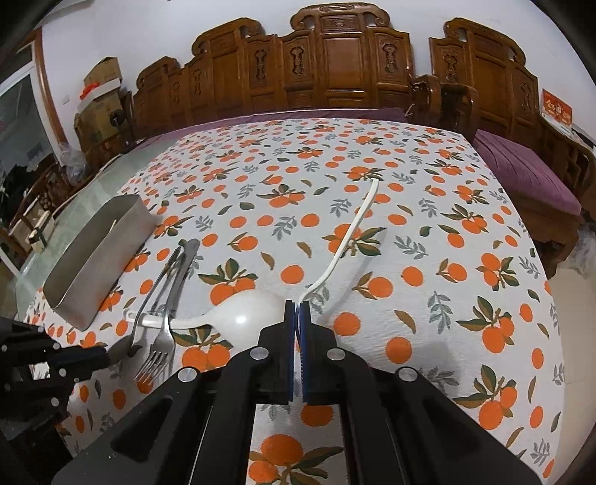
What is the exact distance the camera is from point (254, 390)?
0.064m

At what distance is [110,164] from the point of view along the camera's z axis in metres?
0.760

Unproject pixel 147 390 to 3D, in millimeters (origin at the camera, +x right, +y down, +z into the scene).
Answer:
(-129, 120, 140)

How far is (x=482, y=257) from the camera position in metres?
0.183

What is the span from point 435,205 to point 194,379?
0.294 meters

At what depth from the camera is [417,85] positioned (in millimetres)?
603

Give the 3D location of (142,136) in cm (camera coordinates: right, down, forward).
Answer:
(-135.0, -100.5, 148.1)

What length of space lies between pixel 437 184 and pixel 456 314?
0.204 m

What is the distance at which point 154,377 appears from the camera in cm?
14.9

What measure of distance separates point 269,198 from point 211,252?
0.106m

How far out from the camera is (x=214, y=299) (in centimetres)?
19.9

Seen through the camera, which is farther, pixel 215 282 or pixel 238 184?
pixel 238 184

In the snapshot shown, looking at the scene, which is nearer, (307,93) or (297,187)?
(297,187)

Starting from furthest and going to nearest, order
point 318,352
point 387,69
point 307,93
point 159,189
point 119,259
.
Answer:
1. point 307,93
2. point 387,69
3. point 159,189
4. point 119,259
5. point 318,352

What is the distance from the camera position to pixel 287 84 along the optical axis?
3.278 ft

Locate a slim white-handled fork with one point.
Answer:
(354, 227)

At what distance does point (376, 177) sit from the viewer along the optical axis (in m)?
0.298

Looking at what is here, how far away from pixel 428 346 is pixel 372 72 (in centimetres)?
121.1
